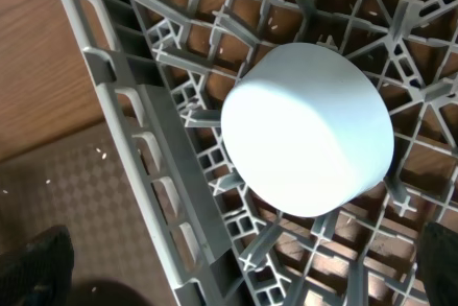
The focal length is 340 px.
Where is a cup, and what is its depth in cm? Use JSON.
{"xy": [306, 130], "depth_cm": 18.7}
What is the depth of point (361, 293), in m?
0.238
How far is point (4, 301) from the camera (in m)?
0.071
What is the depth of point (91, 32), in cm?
26.5
